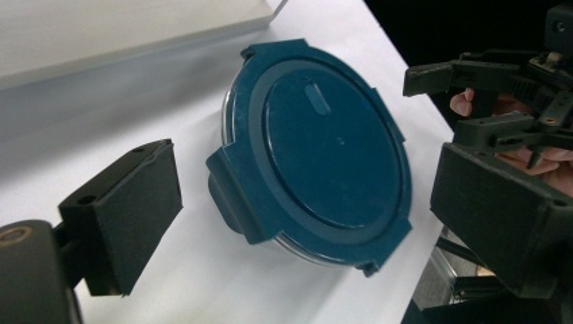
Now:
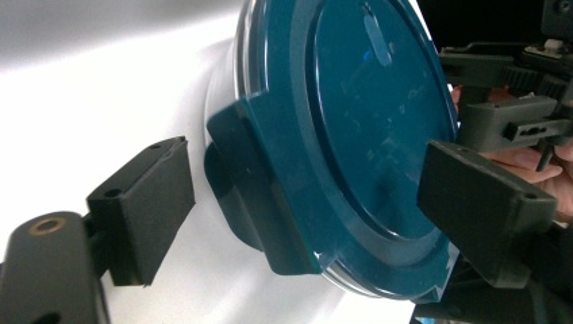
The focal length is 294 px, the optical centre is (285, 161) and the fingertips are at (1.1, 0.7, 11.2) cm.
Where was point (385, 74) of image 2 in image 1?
[325, 120]
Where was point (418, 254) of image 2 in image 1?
[360, 239]
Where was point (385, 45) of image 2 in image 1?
[325, 100]
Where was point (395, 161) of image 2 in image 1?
[333, 175]
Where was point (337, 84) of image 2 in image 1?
[283, 131]
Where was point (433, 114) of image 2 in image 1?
[371, 140]
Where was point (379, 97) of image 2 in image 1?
[319, 136]
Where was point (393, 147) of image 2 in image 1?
[332, 166]
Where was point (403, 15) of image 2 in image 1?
[341, 73]
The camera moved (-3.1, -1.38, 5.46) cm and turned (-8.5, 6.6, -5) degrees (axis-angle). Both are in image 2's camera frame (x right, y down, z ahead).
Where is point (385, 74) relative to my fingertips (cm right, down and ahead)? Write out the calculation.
Same point in image 1: (325, 120)
Lens distortion: small
With the camera's turn undone = (325, 120) rotated by (8.5, -6.6, 5) degrees = (297, 77)
Parallax in x = 297 - 385 = -88 px
Pixels from centre = 297 - 285 = 12 px
Depth = (focal length × move right - pixels from centre × move ahead) / parallax = (294 × (-3.1) - 12 × 5.46) / (-88) = (-911.4 - 65.52) / (-88) = -976.92 / (-88) = 11.1 cm
Right of the camera = (x - centre x) × depth / focal length = (385 - 285) × 11.1 / 294 = 3.8 cm
Down from the camera = (y - centre y) × depth / focal length = (74 - 161) × 11.1 / 294 = -3.3 cm
Offset = (right, down, depth) - fingertips = (3.8, -3.3, 11.1) - (1.1, 0.7, 11.2) = (2.7, -4.0, -0.1) cm
If I closed now, would that point be between the fingertips? no
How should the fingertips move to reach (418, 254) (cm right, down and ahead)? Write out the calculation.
Same point in image 1: (360, 239)
Lens distortion: small
With the camera's turn undone = (360, 239) rotated by (8.5, -6.6, 5) degrees = (318, 197)
Parallax in x = 318 - 418 = -100 px
Pixels from centre = 318 - 285 = 33 px
Depth = (focal length × move right - pixels from centre × move ahead) / parallax = (294 × (-3.1) - 33 × 5.46) / (-100) = (-911.4 - 180.18) / (-100) = -1091.58 / (-100) = 10.9 cm
Right of the camera = (x - centre x) × depth / focal length = (418 - 285) × 10.9 / 294 = 4.9 cm
Down from the camera = (y - centre y) × depth / focal length = (254 - 161) × 10.9 / 294 = 3.4 cm
Offset = (right, down, depth) - fingertips = (4.9, 3.4, 10.9) - (1.1, 0.7, 11.2) = (3.8, 2.7, -0.3) cm
If I closed now, would that point be between the fingertips? no
